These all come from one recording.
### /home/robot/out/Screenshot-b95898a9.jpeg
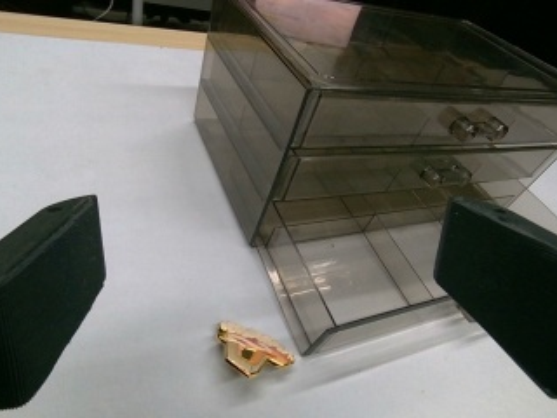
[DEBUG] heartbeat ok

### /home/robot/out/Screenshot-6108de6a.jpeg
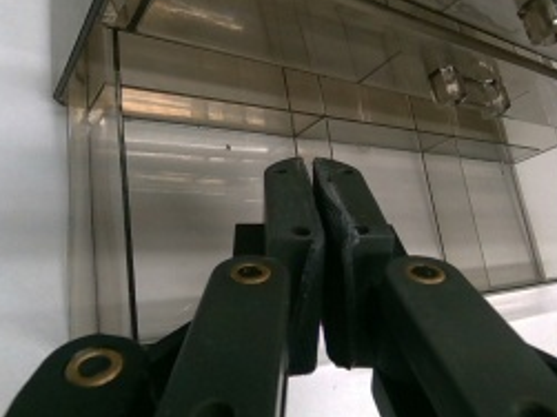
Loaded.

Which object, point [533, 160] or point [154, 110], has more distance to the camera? point [533, 160]
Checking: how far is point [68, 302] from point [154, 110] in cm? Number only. 5.9
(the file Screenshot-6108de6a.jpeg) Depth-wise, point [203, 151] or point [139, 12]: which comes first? point [139, 12]
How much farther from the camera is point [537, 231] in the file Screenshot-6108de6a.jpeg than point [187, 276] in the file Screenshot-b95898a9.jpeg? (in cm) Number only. 4.6
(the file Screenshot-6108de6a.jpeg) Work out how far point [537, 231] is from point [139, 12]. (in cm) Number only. 22.2
